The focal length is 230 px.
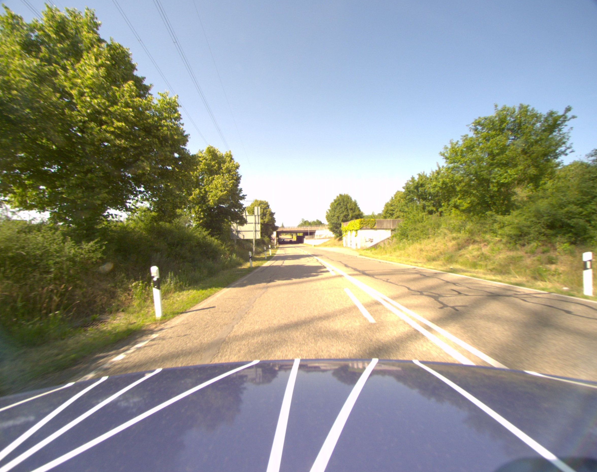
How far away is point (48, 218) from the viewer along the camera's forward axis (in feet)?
25.1

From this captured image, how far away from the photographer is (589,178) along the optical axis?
9104 mm

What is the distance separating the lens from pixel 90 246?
7.37 metres

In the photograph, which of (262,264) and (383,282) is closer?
(383,282)

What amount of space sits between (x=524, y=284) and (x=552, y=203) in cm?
595

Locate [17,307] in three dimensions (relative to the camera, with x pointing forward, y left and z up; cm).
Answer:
(474, 587, -149)

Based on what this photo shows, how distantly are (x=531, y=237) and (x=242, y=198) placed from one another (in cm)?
1843

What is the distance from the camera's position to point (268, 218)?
51.7 m

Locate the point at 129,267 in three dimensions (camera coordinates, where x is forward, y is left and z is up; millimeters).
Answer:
(8432, 6226, -1164)

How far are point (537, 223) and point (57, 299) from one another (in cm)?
1729

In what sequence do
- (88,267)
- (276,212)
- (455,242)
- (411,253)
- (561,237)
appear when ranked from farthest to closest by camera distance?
1. (276,212)
2. (411,253)
3. (455,242)
4. (561,237)
5. (88,267)

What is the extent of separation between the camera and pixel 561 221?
9.02 m

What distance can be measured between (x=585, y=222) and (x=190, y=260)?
16.7 m

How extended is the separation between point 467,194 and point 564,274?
8606 mm

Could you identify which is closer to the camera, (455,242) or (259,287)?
(259,287)

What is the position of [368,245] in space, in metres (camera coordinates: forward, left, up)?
(33.43, -10.15, -1.47)

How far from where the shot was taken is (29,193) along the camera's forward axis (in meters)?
8.24

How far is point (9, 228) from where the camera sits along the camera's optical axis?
6.52 metres

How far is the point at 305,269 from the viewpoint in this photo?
12.9 m

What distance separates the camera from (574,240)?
30.5 feet

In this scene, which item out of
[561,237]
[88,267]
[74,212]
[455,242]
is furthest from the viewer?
[455,242]

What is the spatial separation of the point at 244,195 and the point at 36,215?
1342 cm

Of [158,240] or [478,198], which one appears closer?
[158,240]
